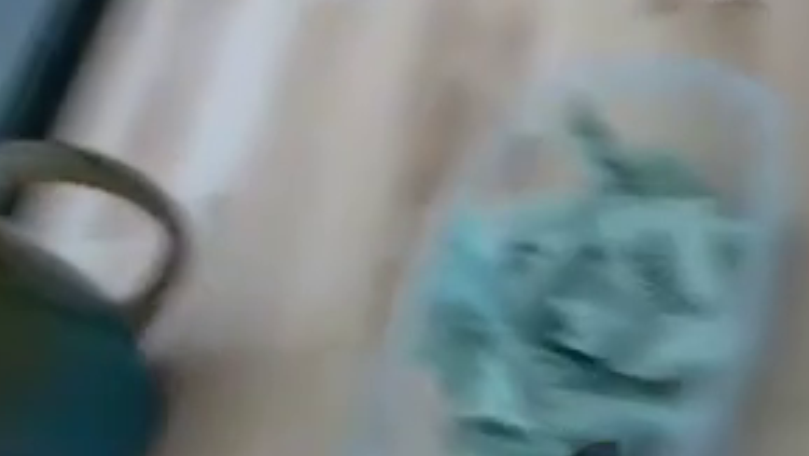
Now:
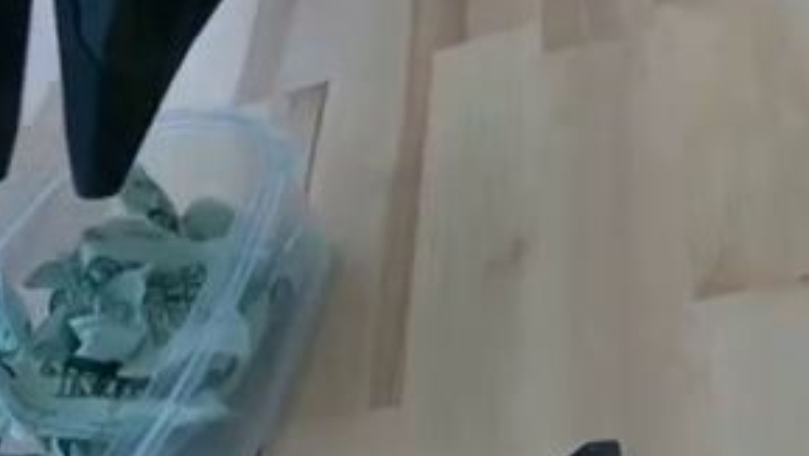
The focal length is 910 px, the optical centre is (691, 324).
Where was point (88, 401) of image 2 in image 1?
[586, 398]
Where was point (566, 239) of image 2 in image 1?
out of view
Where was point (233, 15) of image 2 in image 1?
out of view
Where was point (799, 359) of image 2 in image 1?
out of view
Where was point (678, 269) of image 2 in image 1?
out of view
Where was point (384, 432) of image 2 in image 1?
out of view
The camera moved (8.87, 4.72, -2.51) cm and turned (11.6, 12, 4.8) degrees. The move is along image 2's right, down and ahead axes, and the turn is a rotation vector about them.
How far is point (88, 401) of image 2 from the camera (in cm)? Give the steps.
In image 1: (586, 398)
Lens distortion: small
Corrected for the turn = (586, 398) rotated by (-11.6, -12, -4.8) degrees = (392, 616)
Parallax in x = 392 - 88 = 304 px
Pixels from centre = 392 - 691 = -299 px
Depth = (focal length × move right - pixels from centre × move ahead) / parallax = (910 × 8.87 - (-299) × (-2.51)) / 304 = (8071.7 - 750.49) / 304 = 7321.21 / 304 = 24.1 cm
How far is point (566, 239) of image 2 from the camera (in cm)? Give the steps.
In image 1: out of view, so can't triangulate
Depth by eye ≈ 27.7 cm
